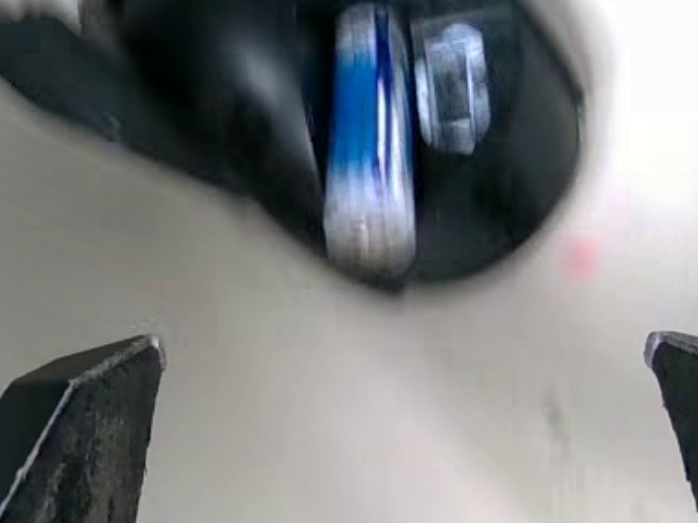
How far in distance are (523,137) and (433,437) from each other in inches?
2.29

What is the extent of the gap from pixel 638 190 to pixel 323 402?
73 mm

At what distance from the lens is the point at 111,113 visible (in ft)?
0.446

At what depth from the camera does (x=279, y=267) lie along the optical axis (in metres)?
0.149

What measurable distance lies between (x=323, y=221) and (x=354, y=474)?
4.9 centimetres

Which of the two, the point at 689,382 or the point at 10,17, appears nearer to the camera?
the point at 689,382

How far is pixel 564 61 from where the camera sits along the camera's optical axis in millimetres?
137

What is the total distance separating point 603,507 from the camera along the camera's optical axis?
0.407 ft

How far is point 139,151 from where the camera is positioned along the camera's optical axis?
0.138 metres

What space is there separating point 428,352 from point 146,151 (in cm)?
6.7

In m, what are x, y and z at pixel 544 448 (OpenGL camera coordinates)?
(0.036, -0.034, -0.130)

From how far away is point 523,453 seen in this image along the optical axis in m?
0.131

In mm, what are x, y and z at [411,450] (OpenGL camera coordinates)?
(12, -36, -136)

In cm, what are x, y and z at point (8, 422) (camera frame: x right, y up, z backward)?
(-3.2, -1.5, -6.5)

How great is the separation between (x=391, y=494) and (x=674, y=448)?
0.052m

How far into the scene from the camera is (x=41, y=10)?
13.4 cm

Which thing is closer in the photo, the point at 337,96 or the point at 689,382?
the point at 689,382

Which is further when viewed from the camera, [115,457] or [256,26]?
[256,26]

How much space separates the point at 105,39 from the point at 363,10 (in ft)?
0.177

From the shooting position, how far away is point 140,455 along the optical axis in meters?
0.088

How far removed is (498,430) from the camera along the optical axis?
13.3 centimetres
